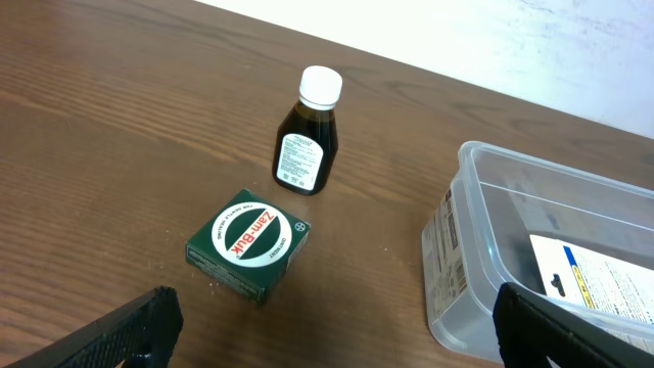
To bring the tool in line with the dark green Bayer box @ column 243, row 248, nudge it left.
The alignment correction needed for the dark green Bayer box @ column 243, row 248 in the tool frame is 5.9 cm to the left and 6.8 cm down.
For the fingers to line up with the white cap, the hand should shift 0.6 cm to the left.
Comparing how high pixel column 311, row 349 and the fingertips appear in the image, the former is lower.
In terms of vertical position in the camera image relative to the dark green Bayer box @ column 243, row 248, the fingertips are further down.
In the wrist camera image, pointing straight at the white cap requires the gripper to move up.
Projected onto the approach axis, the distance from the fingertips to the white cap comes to 17.8 cm.
